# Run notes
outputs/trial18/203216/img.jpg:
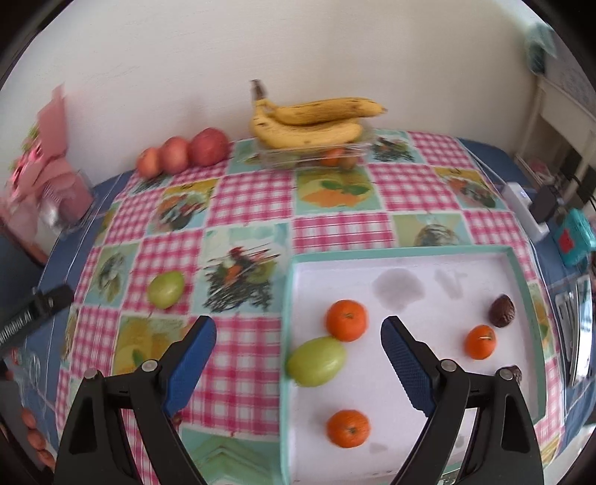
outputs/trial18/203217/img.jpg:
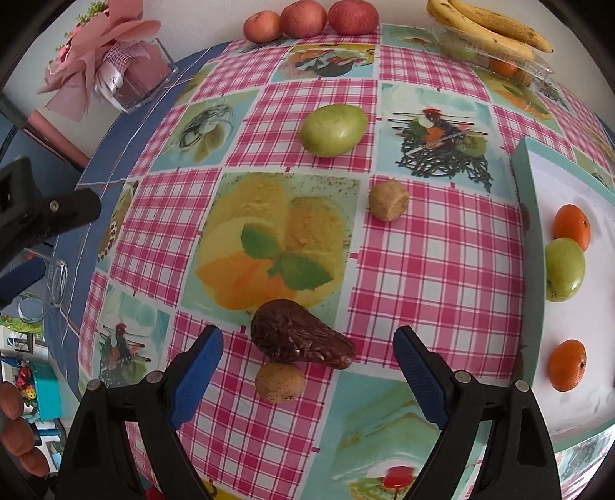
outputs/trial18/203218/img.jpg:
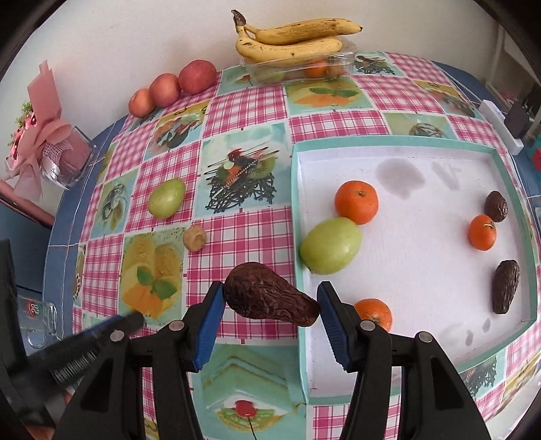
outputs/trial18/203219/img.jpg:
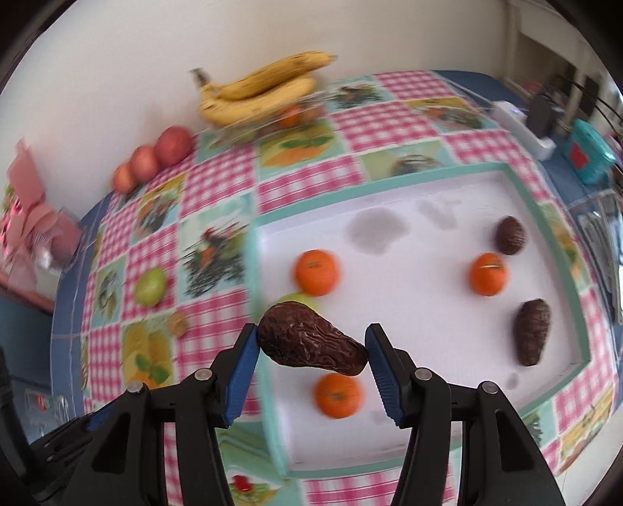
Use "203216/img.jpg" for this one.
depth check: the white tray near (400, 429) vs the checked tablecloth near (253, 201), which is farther checked tablecloth
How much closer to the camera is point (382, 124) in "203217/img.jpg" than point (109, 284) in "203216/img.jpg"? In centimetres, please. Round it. 11
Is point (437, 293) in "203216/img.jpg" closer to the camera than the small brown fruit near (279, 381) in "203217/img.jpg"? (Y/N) N.
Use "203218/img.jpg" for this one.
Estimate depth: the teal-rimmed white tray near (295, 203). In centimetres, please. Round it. 17
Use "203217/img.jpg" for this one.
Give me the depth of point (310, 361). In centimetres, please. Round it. 11
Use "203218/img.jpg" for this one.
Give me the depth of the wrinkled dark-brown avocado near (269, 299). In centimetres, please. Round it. 10
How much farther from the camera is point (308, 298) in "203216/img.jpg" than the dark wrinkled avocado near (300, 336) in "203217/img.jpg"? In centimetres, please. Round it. 12
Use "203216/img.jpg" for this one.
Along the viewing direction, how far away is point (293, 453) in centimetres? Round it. 15
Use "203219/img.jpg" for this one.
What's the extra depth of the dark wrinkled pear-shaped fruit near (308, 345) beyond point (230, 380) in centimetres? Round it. 3
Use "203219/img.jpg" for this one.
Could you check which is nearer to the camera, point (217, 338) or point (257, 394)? point (257, 394)
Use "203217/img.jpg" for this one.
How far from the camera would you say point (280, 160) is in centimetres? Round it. 17
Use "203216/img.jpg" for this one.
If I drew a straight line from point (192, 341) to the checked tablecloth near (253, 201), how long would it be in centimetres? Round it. 26
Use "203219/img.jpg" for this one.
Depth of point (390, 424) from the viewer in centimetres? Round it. 15
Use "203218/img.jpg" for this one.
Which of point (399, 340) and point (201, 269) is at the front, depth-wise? point (399, 340)
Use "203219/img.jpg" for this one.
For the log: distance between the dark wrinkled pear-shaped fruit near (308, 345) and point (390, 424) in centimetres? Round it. 12
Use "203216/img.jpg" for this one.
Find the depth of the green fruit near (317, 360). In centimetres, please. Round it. 17
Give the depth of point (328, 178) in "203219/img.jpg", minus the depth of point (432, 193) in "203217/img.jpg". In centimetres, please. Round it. 11
